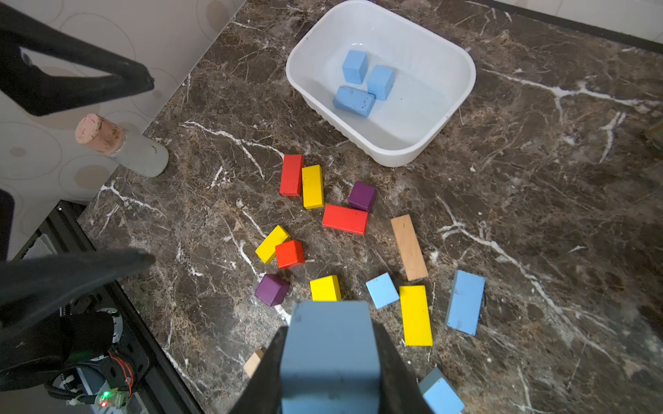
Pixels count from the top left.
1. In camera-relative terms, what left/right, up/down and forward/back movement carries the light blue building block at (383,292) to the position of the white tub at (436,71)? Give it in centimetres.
8.9 cm right; 27.4 cm up; 6.0 cm forward
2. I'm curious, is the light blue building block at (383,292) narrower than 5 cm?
yes
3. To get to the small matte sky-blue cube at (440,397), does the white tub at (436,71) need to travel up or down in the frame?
down
